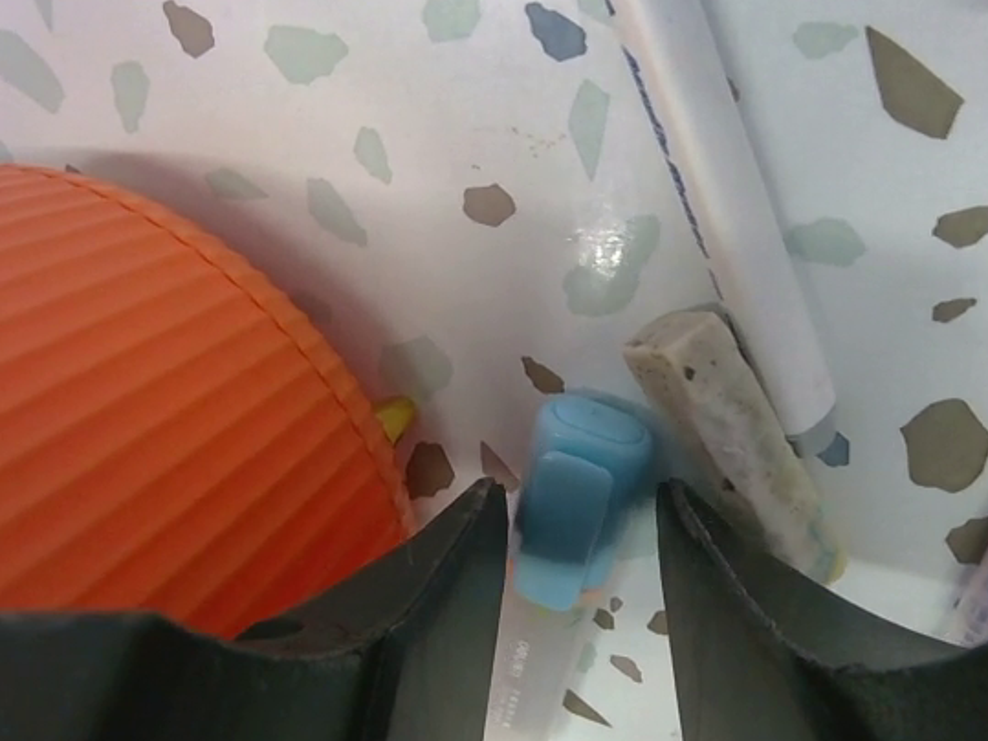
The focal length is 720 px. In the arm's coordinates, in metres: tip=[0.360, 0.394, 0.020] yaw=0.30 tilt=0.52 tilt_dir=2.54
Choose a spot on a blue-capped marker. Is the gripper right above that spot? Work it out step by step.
Blue-capped marker: at (581, 481)
Going straight down, the gripper lands at: (579, 495)
Offset right in the picture ≈ 0.004 m
Offset up in the picture ≈ 0.010 m
Picture right, in the arm's axes = (cos(yaw), sin(yaw)) = (cos(0.30), sin(0.30)) = (0.955, 0.296)
Picture up, in the arm's axes = (-sin(yaw), cos(yaw)) = (-0.296, 0.955)
Move = offset right · picture right + offset up · picture up = 0.004 · (0.955, 0.296) + 0.010 · (-0.296, 0.955) = (0.001, 0.011) m
Target = tip + move = (0.360, 0.394) + (0.001, 0.011) = (0.361, 0.405) m
Distance to move = √(0.001² + 0.011²) = 0.011 m
Lined up (within 0.02 m)? 0.011 < 0.02, so yes
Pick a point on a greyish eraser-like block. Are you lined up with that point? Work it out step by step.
Greyish eraser-like block: at (719, 417)
Going straight down, the gripper lands at: (579, 495)
Offset right in the picture ≈ 0.029 m
Offset up in the picture ≈ 0.030 m
Picture right, in the arm's axes = (cos(yaw), sin(yaw)) = (cos(0.30), sin(0.30)) = (0.955, 0.296)
Picture up, in the arm's axes = (-sin(yaw), cos(yaw)) = (-0.296, 0.955)
Move = offset right · picture right + offset up · picture up = 0.029 · (0.955, 0.296) + 0.030 · (-0.296, 0.955) = (0.019, 0.037) m
Target = tip + move = (0.360, 0.394) + (0.019, 0.037) = (0.379, 0.431) m
Distance to move = √(0.019² + 0.037²) = 0.042 m
Lined up (within 0.02 m)? 0.042 ≥ 0.02, so no
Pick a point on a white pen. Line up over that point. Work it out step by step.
White pen: at (710, 178)
Going straight down, the gripper lands at: (579, 495)
Offset right in the picture ≈ 0.023 m
Offset up in the picture ≈ 0.065 m
Picture right, in the arm's axes = (cos(yaw), sin(yaw)) = (cos(0.30), sin(0.30)) = (0.955, 0.296)
Picture up, in the arm's axes = (-sin(yaw), cos(yaw)) = (-0.296, 0.955)
Move = offset right · picture right + offset up · picture up = 0.023 · (0.955, 0.296) + 0.065 · (-0.296, 0.955) = (0.003, 0.069) m
Target = tip + move = (0.360, 0.394) + (0.003, 0.069) = (0.363, 0.463) m
Distance to move = √(0.003² + 0.069²) = 0.069 m
Lined up already (within 0.02 m)? 0.069 ≥ 0.02, so no
